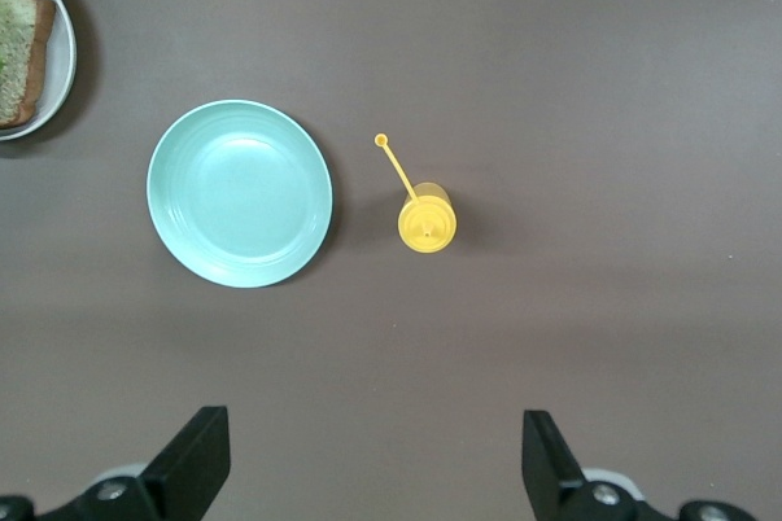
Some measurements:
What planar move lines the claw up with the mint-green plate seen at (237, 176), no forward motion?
Translate 17.6 cm left and 8.1 cm up.
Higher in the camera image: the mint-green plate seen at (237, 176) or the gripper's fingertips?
In the camera image, the mint-green plate seen at (237, 176) appears higher than the gripper's fingertips.
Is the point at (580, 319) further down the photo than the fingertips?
No.
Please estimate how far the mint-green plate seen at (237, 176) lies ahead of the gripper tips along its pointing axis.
39.6 cm.
